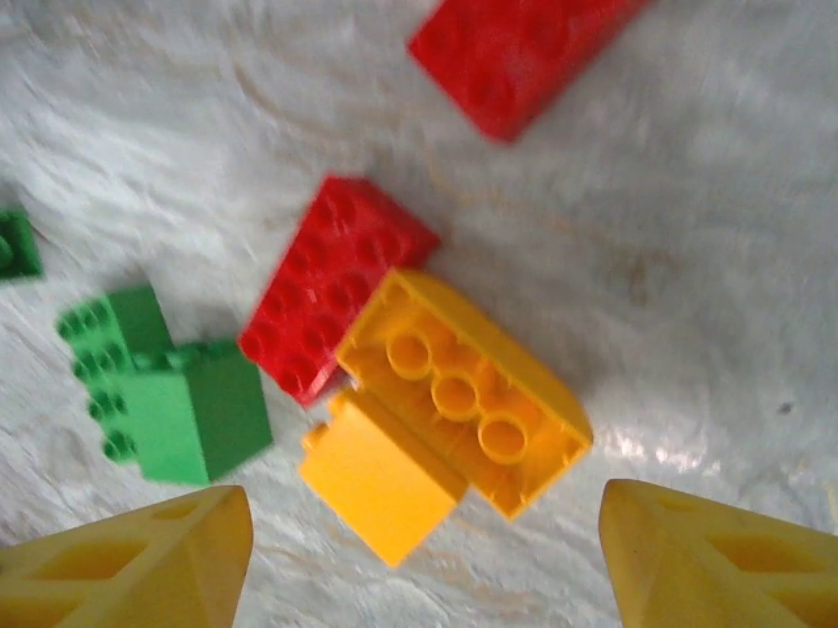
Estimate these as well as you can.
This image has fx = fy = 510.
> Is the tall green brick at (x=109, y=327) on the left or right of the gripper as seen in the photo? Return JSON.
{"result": "left"}
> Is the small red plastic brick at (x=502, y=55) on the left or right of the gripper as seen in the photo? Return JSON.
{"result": "right"}
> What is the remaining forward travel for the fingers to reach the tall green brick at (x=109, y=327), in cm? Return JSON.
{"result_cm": 9.6}
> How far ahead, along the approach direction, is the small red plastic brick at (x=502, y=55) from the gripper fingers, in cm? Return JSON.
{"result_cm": 5.6}
